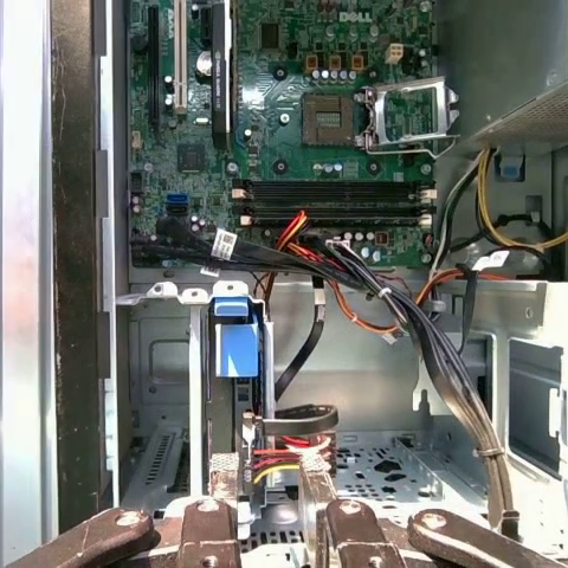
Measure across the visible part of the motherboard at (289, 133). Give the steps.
Physical size ≈ 24.2 cm
Edges: (129, 133), (444, 133)
Apparent size = 444 − 129 = 315 px
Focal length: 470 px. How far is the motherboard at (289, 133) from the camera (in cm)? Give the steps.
Distance from the camera = focal length × physical size ÷ apparent size = 470 × 24.2 ÷ 315 = 36.1 cm
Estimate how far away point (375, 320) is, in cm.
39.8
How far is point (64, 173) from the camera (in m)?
0.21
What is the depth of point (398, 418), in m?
0.40
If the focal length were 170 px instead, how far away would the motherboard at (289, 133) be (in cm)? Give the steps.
Distance from the camera = focal length × physical size ÷ apparent size = 170 × 24.2 ÷ 315 = 13.1 cm
